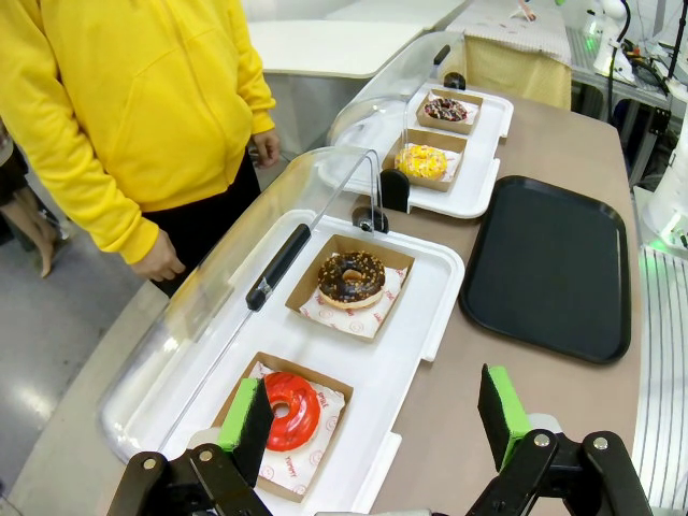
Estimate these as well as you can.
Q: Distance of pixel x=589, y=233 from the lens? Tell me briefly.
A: Roughly 57.7 cm.
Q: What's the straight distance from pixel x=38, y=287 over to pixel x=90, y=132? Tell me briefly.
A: 197.5 cm or so.
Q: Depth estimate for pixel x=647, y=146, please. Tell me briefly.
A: Approximately 127.9 cm.
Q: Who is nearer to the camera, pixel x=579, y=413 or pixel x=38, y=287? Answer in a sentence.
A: That would be pixel x=579, y=413.
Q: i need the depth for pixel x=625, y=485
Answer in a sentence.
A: It's 6.5 cm away.
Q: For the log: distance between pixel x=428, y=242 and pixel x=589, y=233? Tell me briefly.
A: About 29.6 cm.
